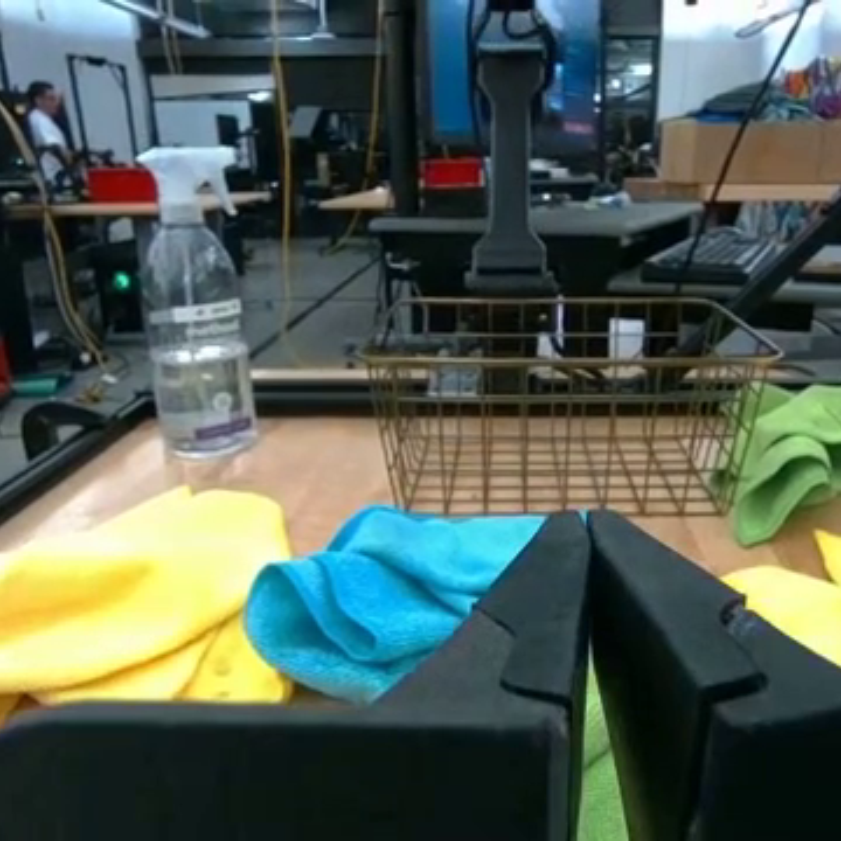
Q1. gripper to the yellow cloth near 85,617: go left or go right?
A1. left

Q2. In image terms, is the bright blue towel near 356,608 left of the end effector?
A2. Yes.

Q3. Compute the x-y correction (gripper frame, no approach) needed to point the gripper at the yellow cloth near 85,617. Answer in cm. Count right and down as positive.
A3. (-23.0, 16.6)

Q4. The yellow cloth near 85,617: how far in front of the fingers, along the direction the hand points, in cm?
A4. 22.9

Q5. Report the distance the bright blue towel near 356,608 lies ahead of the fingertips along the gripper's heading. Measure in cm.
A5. 21.1

